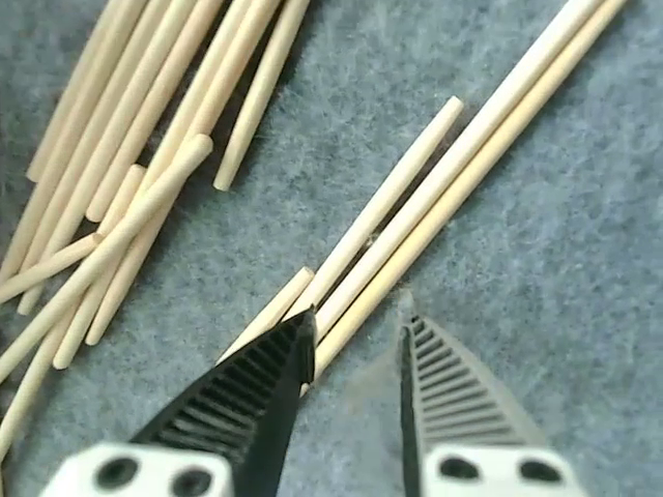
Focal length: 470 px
> Camera distance of pixel column 660, row 153? Round it.
11 cm
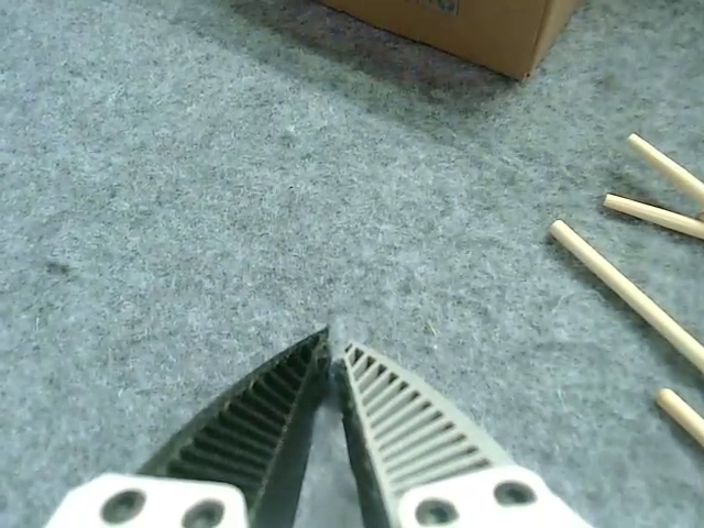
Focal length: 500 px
> Camera distance of pixel column 487, row 358? Round it.
16 cm
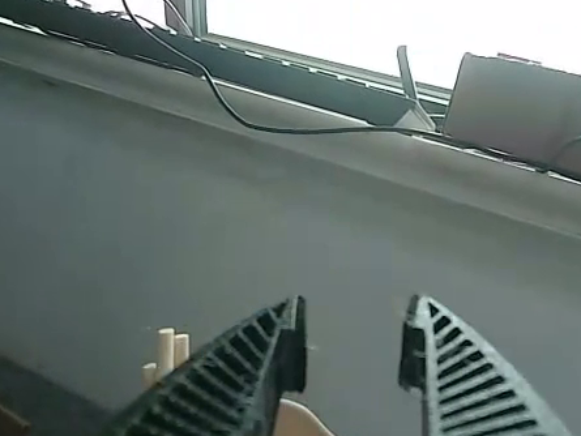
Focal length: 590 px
> Camera distance of pixel column 458, row 119? Round it.
32 cm
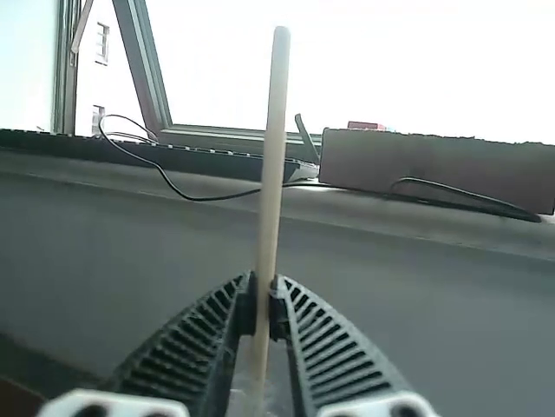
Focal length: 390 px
> Camera distance of pixel column 294, row 168? Round it.
35 cm
